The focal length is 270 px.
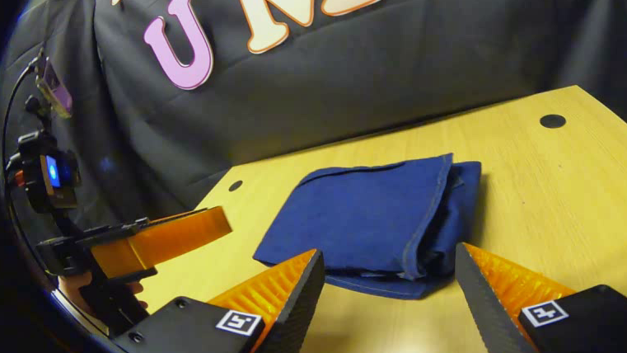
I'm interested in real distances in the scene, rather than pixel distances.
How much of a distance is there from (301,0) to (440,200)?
561 millimetres

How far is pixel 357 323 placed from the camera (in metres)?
0.29

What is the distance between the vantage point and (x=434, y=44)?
460 millimetres

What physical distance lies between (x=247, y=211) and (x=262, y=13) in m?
0.56

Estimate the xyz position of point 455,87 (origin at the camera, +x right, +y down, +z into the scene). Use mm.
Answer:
(322, -234, 511)

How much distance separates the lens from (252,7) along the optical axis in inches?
20.65

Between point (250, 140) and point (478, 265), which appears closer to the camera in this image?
point (478, 265)

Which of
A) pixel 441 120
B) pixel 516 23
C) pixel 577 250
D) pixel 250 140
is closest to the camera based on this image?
pixel 577 250

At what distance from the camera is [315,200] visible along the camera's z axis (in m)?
0.44

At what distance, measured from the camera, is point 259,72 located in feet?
2.12

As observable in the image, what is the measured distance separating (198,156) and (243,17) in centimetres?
62.2

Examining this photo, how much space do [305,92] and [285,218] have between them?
37.8 cm

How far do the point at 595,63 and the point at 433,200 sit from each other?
0.62 metres

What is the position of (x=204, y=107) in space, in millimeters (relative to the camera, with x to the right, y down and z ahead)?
(-372, -234, 794)

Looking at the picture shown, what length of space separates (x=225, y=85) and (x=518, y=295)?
80.4 cm

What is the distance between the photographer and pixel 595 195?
0.20m

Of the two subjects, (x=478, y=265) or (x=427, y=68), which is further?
(x=427, y=68)

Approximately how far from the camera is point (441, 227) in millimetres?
256

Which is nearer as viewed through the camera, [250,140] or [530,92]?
[530,92]

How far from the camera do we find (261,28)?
0.56 meters

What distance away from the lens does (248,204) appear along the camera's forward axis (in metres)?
0.72

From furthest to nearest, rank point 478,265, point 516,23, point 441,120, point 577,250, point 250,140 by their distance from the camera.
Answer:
1. point 250,140
2. point 441,120
3. point 516,23
4. point 577,250
5. point 478,265

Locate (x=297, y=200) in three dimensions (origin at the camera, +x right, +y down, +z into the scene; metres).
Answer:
(-0.030, 0.050, 0.481)
